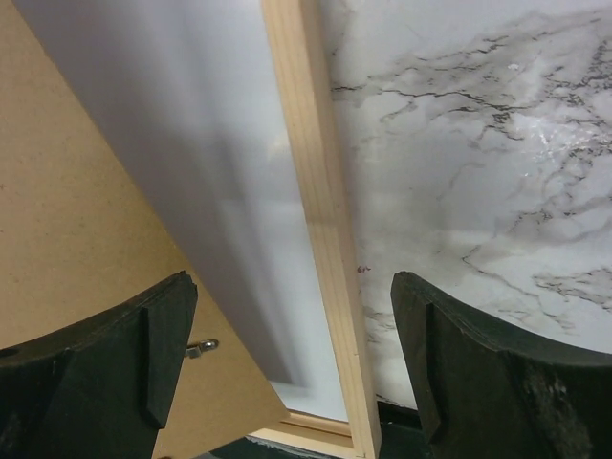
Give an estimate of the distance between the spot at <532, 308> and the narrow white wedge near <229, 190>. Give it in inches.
6.4
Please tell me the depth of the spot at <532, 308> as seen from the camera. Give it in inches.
7.0
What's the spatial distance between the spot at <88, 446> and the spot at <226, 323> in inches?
4.4
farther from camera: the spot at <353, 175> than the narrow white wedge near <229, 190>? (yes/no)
No.
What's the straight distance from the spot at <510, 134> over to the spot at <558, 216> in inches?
1.6
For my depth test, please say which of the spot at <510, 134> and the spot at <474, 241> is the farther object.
spot at <474, 241>
